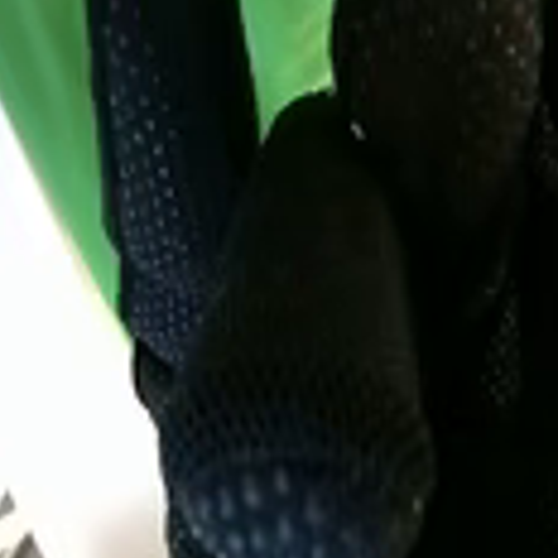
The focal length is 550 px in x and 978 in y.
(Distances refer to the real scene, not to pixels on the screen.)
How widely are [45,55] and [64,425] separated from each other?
2.819 meters

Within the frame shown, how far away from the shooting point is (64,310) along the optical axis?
3.269 meters

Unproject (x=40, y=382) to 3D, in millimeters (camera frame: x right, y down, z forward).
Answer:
(-1338, 331, 3463)

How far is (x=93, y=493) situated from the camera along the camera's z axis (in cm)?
360.9

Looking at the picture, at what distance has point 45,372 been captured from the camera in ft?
11.255

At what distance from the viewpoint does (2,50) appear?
3.087 ft

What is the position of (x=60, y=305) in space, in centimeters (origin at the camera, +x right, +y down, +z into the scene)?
(-117.0, 7.7, 327.1)

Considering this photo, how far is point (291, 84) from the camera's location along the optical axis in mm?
830

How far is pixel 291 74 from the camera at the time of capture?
825mm

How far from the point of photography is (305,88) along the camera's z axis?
0.825 meters

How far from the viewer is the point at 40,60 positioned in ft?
3.043

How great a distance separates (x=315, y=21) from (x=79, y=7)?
1.187 ft

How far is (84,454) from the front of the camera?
3.540 metres

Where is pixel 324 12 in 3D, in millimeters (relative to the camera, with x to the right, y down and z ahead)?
(68, -217, 780)
